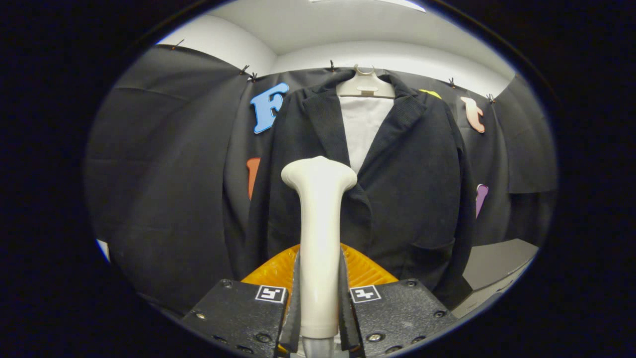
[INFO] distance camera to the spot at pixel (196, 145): 56 cm
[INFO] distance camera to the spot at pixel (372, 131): 26 cm
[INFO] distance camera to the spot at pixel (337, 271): 10 cm
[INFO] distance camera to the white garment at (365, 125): 27 cm
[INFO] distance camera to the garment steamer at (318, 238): 11 cm
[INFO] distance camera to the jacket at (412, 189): 22 cm
